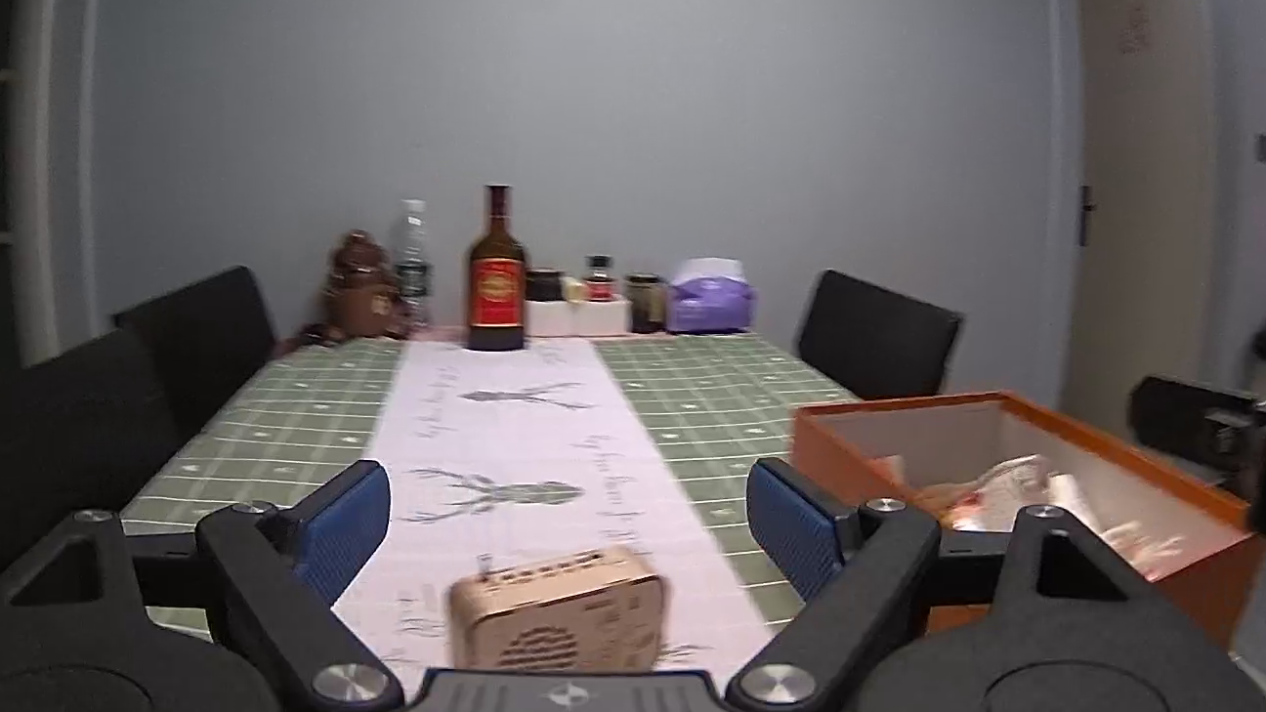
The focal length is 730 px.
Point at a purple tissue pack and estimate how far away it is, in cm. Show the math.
Pixel: (711, 301)
Opposite edges: (667, 295), (754, 295)
Apparent size = 754 - 667 = 87 px
True size ≈ 15.3 cm
Depth = focal length · true size / apparent size = 730 · 15.3 / 87 = 128.4 cm
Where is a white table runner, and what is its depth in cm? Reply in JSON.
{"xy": [526, 447], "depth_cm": 73.1}
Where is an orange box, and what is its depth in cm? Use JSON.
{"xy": [1151, 477], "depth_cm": 35.9}
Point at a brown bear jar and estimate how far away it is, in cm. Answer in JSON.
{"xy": [364, 291], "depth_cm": 116.0}
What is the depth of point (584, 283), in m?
1.242
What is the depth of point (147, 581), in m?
0.087
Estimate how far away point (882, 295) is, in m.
1.002
